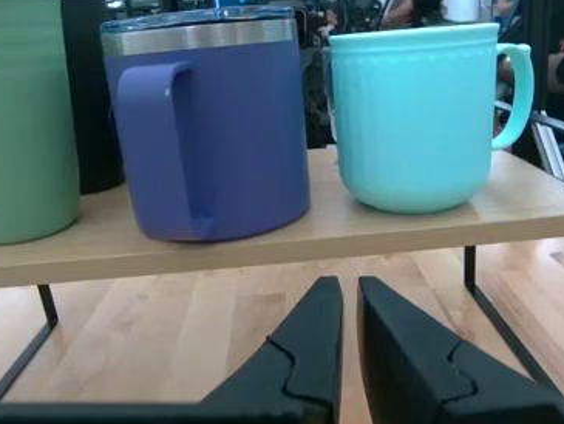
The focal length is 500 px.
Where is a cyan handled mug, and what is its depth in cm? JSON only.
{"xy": [411, 76], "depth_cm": 22.9}
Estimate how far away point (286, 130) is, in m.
0.254
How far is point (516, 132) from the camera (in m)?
0.295
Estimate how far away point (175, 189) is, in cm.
20.8
